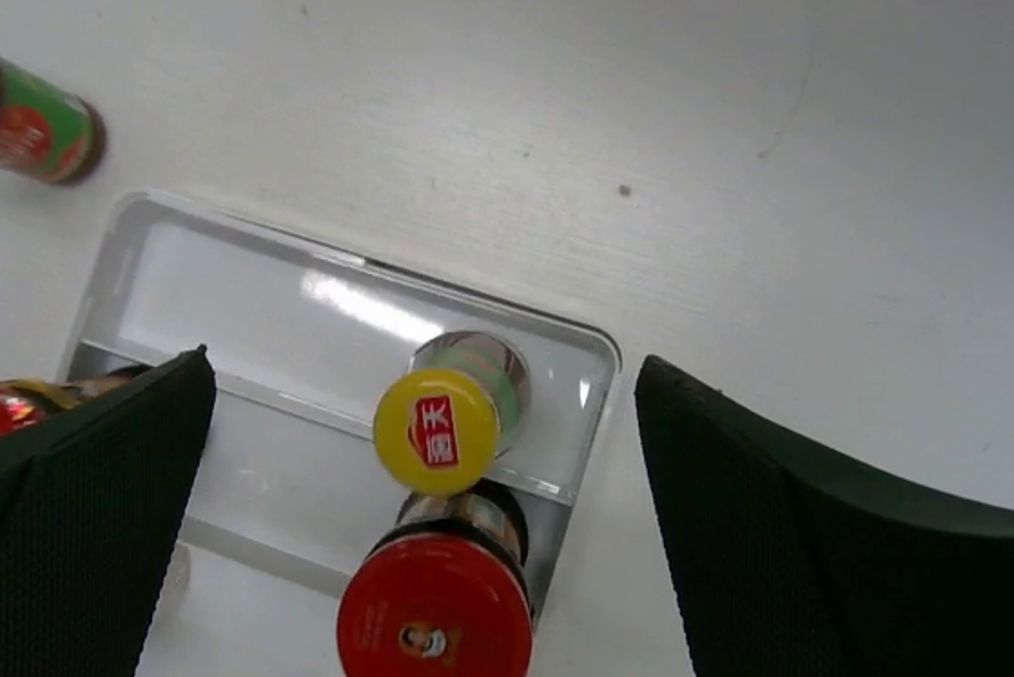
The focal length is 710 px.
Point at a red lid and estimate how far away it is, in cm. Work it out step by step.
Location: (434, 612)
Endpoints: (338, 625), (530, 625)
Span in pixels = 530 - 338 = 192 px
Actual span ~ 6.5 cm
Distance from the camera = focal length * actual span / span in pixels = 710 * 6.5 / 192 = 24.0 cm
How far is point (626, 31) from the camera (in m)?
0.38
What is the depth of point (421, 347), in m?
0.36
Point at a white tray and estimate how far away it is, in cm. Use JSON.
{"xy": [309, 325], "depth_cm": 38.5}
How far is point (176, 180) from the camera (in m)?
0.41
